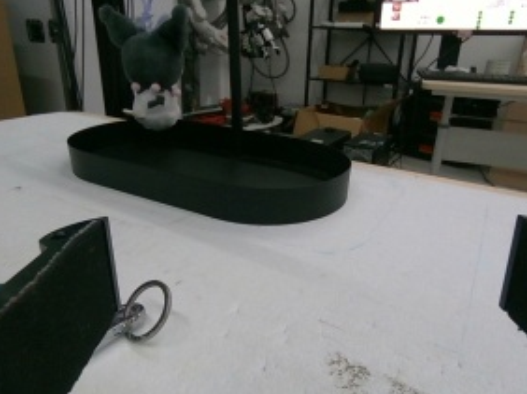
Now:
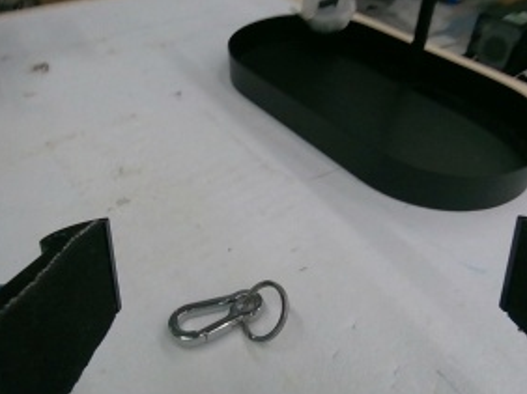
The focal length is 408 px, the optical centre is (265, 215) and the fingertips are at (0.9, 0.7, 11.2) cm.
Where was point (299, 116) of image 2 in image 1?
[149, 180]
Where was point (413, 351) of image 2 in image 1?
[295, 313]
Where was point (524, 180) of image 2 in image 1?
[341, 188]
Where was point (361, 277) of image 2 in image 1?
[234, 276]
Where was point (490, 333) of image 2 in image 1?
[351, 287]
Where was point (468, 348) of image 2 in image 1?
[338, 300]
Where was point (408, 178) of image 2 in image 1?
[254, 200]
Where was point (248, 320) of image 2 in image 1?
[130, 326]
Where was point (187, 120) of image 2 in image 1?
[32, 204]
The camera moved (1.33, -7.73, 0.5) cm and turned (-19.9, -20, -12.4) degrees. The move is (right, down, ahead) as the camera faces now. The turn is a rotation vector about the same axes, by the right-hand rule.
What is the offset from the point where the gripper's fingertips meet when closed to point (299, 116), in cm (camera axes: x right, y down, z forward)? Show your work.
In image 1: (149, 180)
Lens distortion: small
Without the rotation = (149, 180) rotated by (19.9, 20, 12.4) degrees = (318, 19)
Parallax in y = 19 - 116 = -97 px
Pixels from centre = 19 - 215 = -196 px
Depth = (focal length * move down - pixels from centre * move ahead) / parallax = (408 * (-7.73) - (-196) * 0.5) / (-97) = (-3153.84 - (-98)) / (-97) = -3055.84 / (-97) = 31.5 cm
Right of the camera = (x - centre x) * depth / focal length = (299 - 265) * 31.5 / 408 = 2.6 cm
Down from the camera = (y - centre y) * depth / focal length = (116 - 215) * 31.5 / 408 = -7.6 cm
From the fingertips = (right, down, depth) - fingertips = (2.6, -7.6, 31.5) - (0.9, 0.7, 11.2) = (1.7, -8.3, 20.3) cm
If I closed now, would that point be between the fingertips? no
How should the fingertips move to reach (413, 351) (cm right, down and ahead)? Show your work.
In image 1: (295, 313)
Lens distortion: small
Without the rotation = (295, 313) rotated by (19.9, 20, 12.4) degrees = (438, 192)
Parallax in y = 192 - 351 = -159 px
Pixels from centre = 192 - 215 = -23 px
Depth = (focal length * move down - pixels from centre * move ahead) / parallax = (408 * (-7.73) - (-23) * 0.5) / (-159) = (-3153.84 - (-11.5)) / (-159) = -3142.34 / (-159) = 19.8 cm
Right of the camera = (x - centre x) * depth / focal length = (413 - 265) * 19.8 / 408 = 7.2 cm
Down from the camera = (y - centre y) * depth / focal length = (351 - 215) * 19.8 / 408 = 6.6 cm
From the fingertips = (right, down, depth) - fingertips = (7.2, 6.6, 19.8) - (0.9, 0.7, 11.2) = (6.3, 5.9, 8.6) cm
If I closed now, would that point be between the fingertips? no
